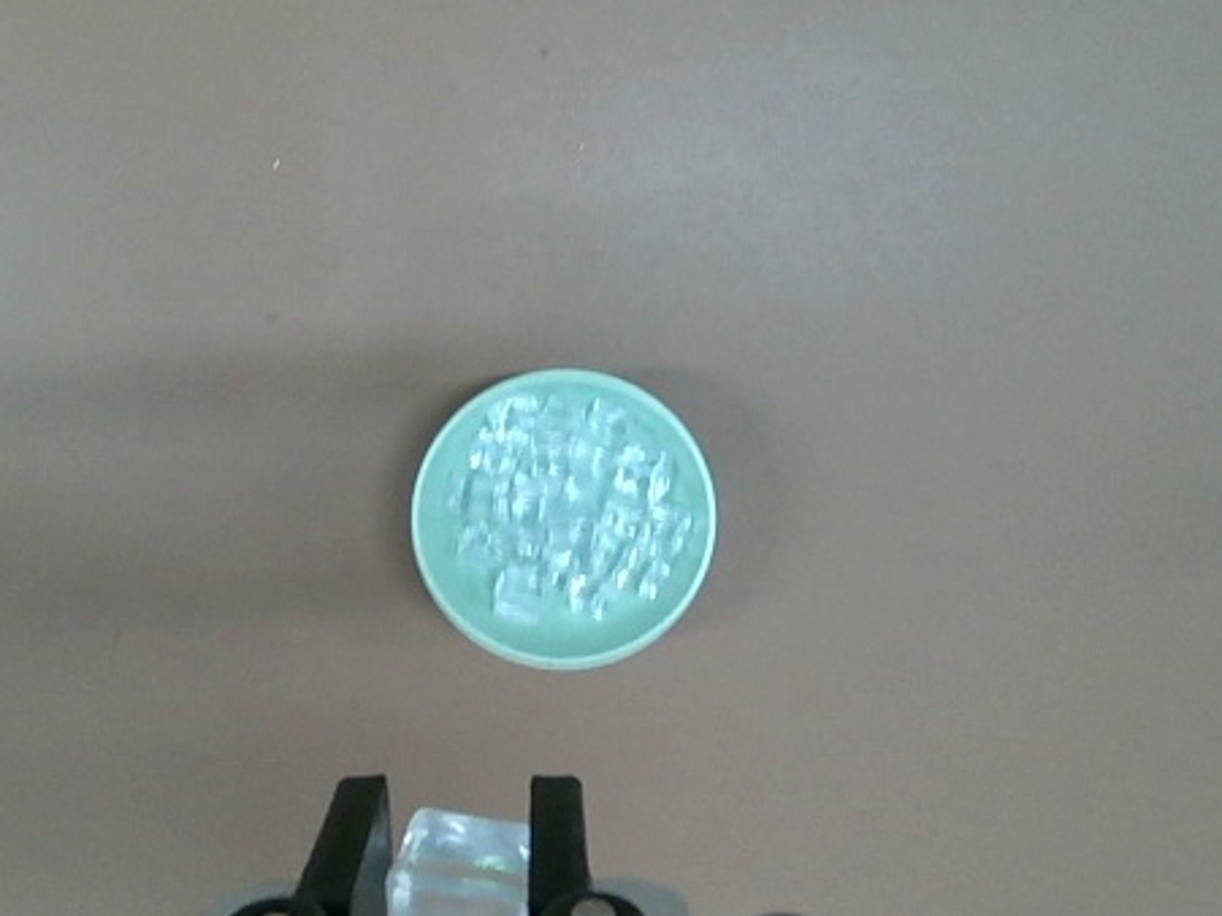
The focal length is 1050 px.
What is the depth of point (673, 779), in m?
0.543
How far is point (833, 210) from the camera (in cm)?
48.7
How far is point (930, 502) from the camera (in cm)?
51.2
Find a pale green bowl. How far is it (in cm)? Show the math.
Location: (564, 638)
Edge pixels: (413, 518), (713, 518)
Size in the image = 713 - 413 = 300 px
Actual size ~ 13.5 cm
Depth = focal length * actual size / size in the image = 1050 * 13.5 / 300 = 47.2 cm
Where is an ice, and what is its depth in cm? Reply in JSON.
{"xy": [456, 879], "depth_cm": 16.3}
